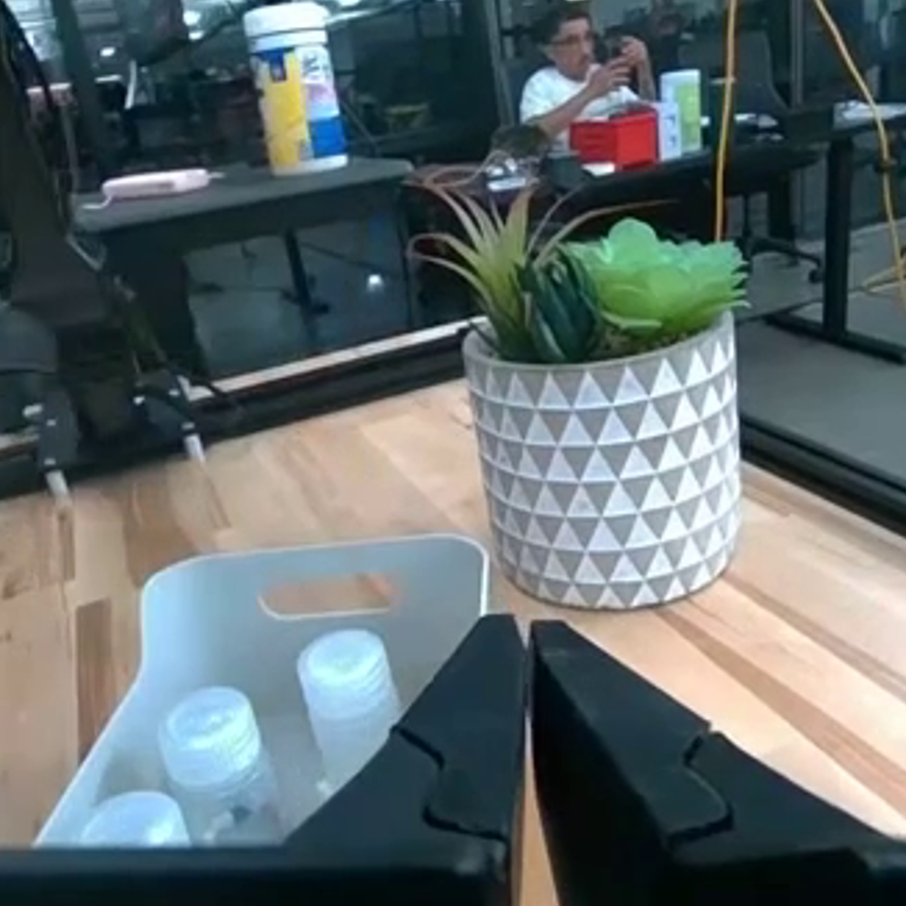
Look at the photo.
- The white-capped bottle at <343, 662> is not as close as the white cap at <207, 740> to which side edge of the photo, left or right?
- Left
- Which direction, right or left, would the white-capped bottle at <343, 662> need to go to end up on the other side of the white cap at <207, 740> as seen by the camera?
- Left
